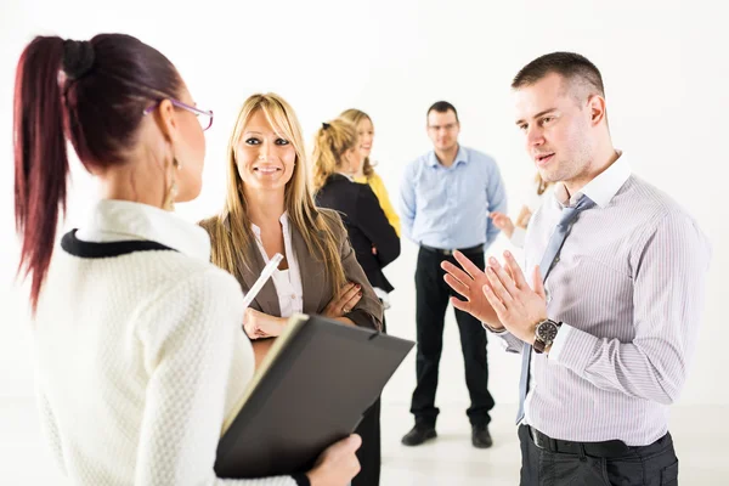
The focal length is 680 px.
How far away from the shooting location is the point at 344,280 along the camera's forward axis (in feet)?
7.34

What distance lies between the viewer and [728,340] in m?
4.80

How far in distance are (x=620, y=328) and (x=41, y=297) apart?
1235 millimetres

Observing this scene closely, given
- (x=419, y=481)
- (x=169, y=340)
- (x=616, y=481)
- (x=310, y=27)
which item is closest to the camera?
(x=169, y=340)

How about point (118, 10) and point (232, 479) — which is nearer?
point (232, 479)

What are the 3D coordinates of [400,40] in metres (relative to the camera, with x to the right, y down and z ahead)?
(0.27, -1.50, 5.08)

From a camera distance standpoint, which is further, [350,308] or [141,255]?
[350,308]

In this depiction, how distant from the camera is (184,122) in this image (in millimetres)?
1006

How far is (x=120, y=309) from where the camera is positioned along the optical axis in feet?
2.82

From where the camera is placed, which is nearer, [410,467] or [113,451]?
[113,451]

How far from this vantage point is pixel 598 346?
153 centimetres

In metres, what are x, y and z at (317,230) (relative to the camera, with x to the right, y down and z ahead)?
(-0.16, -0.04, 2.28)

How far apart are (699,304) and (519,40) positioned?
3.78 meters

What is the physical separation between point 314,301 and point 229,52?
3542 mm

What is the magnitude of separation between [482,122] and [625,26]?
46.2 inches

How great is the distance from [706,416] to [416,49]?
10.7 ft

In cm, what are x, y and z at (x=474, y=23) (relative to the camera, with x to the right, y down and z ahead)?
(80, -160, 498)

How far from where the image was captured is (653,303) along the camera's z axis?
4.87 feet

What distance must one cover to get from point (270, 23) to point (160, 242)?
4.61 m

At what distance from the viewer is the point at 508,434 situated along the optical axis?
168 inches

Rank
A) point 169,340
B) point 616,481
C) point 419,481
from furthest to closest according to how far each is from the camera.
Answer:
point 419,481 → point 616,481 → point 169,340

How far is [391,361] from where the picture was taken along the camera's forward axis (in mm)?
1083

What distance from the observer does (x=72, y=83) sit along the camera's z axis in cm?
92
